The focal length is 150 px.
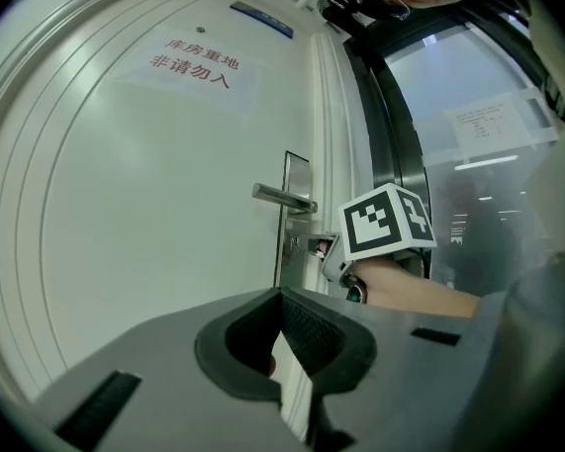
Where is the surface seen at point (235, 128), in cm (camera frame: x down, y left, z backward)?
(-18.8, 8.8, -24.5)

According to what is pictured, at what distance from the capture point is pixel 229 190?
23.9cm

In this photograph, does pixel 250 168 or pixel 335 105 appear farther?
pixel 335 105

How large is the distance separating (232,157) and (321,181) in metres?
0.21

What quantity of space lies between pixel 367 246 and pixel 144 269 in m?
0.28

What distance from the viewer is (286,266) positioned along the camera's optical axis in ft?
0.98

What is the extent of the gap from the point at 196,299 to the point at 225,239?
106 mm

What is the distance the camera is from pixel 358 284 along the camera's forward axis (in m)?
0.16

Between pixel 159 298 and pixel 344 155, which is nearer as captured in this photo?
pixel 159 298

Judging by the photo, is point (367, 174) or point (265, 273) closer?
point (265, 273)

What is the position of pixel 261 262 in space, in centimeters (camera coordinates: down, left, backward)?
(6.8, 3.8, -27.1)

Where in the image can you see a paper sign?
[200, 62]

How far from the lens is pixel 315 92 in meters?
0.38

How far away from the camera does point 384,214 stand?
0.13 metres

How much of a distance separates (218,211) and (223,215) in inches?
0.41

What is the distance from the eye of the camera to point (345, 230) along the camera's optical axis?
0.502 feet

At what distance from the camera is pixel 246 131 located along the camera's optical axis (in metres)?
0.26

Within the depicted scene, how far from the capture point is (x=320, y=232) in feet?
1.06
